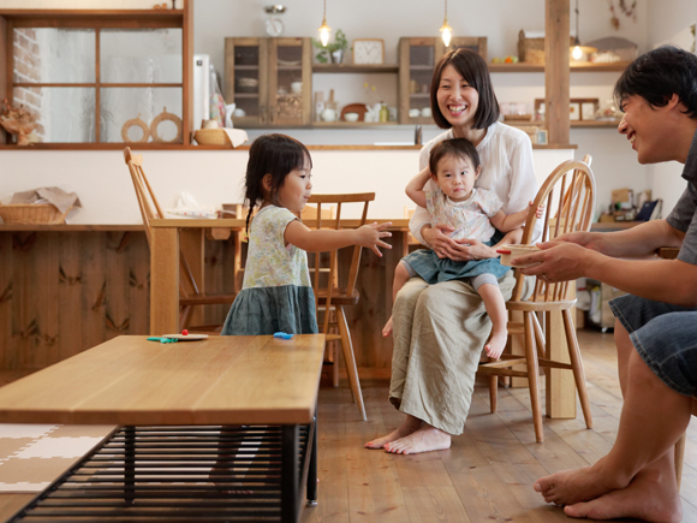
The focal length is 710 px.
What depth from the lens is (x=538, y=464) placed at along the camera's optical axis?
202 cm

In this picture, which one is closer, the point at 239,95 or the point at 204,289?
the point at 204,289

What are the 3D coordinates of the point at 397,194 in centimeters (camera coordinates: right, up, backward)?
(26, 36, -381)

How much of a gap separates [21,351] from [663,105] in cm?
325

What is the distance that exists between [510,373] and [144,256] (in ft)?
6.74

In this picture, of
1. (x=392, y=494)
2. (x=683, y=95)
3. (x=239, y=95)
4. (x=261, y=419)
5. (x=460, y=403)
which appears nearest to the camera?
(x=261, y=419)

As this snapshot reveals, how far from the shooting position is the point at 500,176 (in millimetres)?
2412

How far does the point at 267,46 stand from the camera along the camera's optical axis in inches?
233

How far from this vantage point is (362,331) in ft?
11.8

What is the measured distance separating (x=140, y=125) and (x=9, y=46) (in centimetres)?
82

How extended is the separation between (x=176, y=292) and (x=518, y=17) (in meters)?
4.80

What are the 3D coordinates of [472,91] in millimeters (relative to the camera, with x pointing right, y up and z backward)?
(410, 561, -2362)

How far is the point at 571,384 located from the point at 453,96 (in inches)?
43.9

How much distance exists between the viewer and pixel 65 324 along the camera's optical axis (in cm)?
361

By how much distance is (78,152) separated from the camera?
146 inches

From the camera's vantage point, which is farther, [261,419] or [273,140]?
[273,140]

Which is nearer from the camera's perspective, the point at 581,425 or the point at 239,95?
the point at 581,425

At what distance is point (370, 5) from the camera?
20.6 ft

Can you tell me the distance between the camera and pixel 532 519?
1.58m

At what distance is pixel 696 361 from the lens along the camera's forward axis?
1.27 metres

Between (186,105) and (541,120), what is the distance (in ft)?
11.4

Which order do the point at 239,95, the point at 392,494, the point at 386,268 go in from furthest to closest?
the point at 239,95 > the point at 386,268 > the point at 392,494

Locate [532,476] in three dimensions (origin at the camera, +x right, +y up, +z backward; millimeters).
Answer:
(486, -569, -1902)
